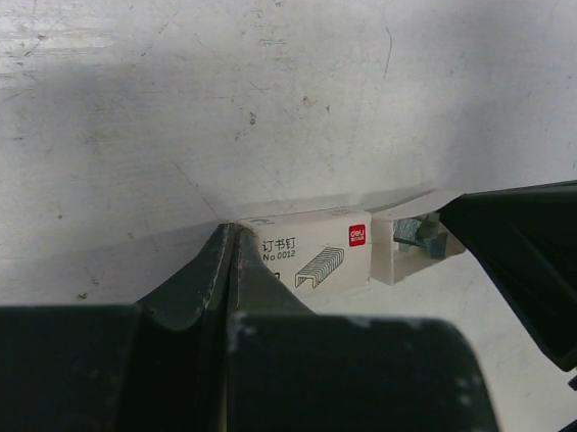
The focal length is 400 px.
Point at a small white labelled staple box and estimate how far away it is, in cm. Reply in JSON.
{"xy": [317, 250], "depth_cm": 15.1}
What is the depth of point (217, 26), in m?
0.135
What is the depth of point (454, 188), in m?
0.204
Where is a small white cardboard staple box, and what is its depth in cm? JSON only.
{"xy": [391, 264], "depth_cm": 16.5}
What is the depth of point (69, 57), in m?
0.118
